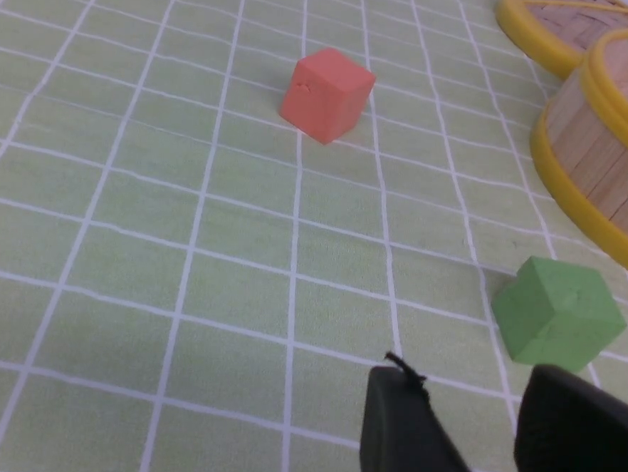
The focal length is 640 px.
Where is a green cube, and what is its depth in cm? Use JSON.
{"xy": [557, 318], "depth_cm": 26.6}
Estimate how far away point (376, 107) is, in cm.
41.5
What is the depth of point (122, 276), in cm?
26.6
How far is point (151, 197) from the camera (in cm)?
30.3
